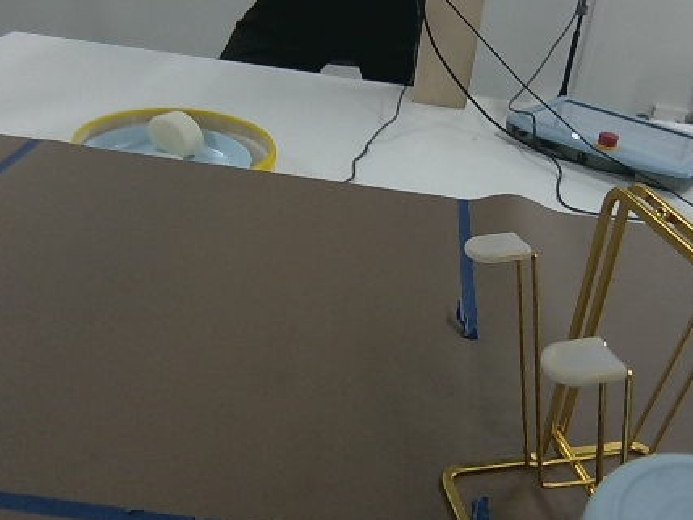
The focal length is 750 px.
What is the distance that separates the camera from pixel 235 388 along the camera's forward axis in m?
0.442

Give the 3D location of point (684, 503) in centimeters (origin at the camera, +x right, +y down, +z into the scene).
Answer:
(8.4, 6.0, 18.3)

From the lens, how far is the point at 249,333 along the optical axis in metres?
0.489

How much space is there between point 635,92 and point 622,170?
1.659 m

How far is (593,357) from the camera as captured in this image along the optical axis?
238 mm

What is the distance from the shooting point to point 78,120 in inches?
40.99

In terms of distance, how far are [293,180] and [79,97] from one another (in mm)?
562

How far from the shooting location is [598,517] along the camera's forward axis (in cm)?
18.2

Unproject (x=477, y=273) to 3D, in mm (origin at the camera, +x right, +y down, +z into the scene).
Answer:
(102, 11, 578)

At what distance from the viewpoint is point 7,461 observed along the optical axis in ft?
1.261

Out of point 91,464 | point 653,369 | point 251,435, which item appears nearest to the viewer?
point 91,464

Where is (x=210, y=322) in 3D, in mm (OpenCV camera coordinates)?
(-87, 40, 496)

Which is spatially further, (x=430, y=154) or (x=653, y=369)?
(x=430, y=154)

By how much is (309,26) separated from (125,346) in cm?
121.1

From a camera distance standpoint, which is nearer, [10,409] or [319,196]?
[10,409]

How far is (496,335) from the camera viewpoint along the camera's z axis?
510mm

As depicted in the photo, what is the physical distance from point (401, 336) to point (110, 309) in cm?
19.0

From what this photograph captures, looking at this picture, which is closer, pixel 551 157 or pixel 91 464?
pixel 91 464

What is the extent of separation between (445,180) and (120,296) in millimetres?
574

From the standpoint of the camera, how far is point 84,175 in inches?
26.05

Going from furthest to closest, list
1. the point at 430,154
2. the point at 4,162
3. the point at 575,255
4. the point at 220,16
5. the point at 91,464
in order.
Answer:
the point at 220,16
the point at 430,154
the point at 4,162
the point at 575,255
the point at 91,464

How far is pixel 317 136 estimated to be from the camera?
3.543ft

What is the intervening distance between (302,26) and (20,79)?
0.597 meters
